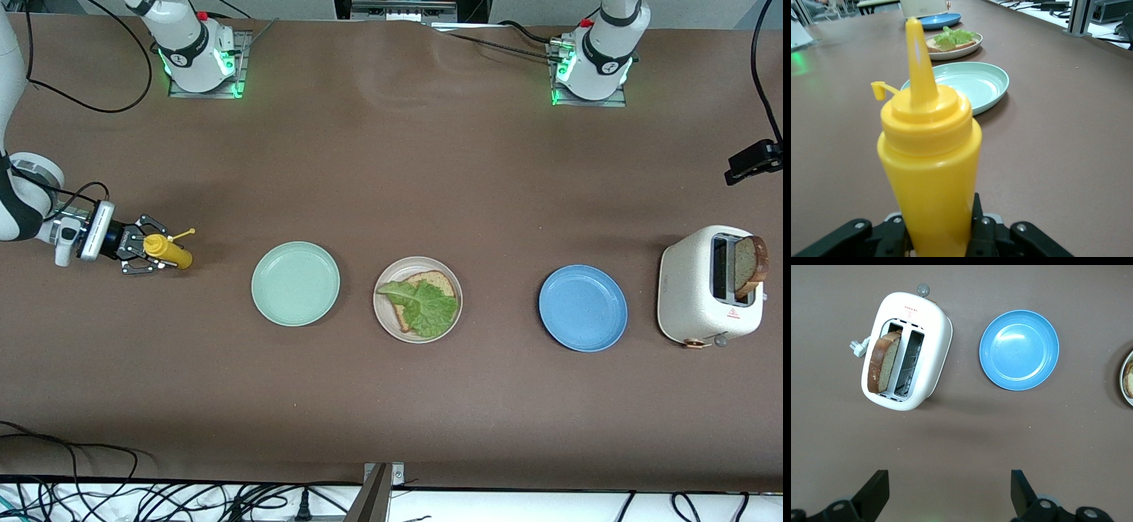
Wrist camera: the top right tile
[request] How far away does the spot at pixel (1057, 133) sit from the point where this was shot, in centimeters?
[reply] About 28.2 cm.
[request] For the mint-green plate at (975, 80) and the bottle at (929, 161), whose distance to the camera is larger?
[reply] The mint-green plate.
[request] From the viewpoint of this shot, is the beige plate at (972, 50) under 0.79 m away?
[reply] Yes.
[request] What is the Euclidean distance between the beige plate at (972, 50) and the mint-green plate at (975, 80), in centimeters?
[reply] About 17.8 cm.
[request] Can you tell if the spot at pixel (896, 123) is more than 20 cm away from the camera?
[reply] No.
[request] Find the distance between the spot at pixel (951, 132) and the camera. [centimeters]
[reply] About 7.4 cm.
